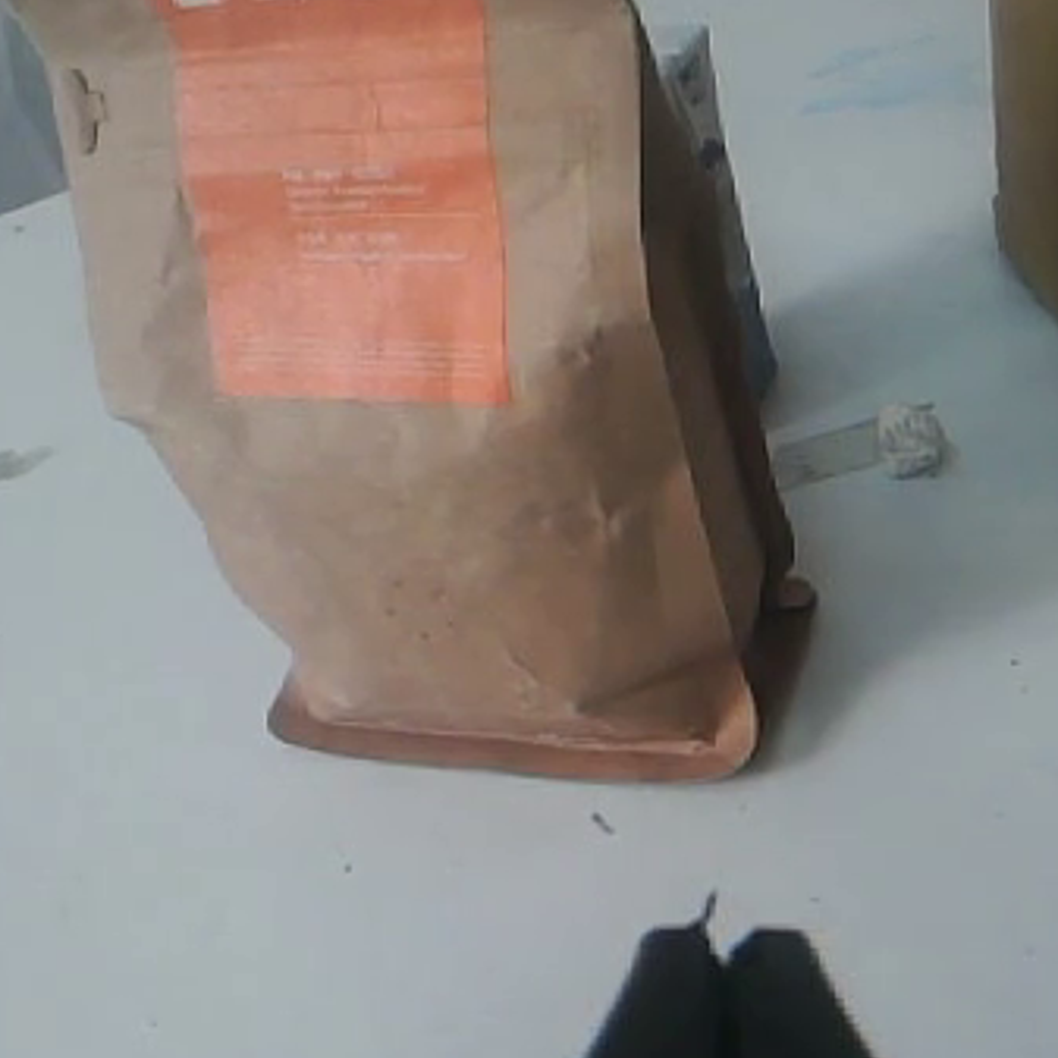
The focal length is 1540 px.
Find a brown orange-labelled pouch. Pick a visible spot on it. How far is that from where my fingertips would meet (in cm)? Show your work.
Where the fingertips would meet: pixel (725, 1039), depth ≈ 12.0 cm
Brown orange-labelled pouch: pixel (444, 356), depth ≈ 25.2 cm
Ahead = object depth − fingertip depth = 25.2 − 12.0 = 13.2 cm
Right of the fingertips ≈ -4.4 cm
Down from the fingertips ≈ -7.6 cm
Distance = √(ahead² + right² + down²) = √(13.2² + (-4.4)² + (-7.6)²) = 15.9 cm
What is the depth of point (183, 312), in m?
0.26
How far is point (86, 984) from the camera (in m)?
0.31
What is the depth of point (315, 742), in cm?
34.8
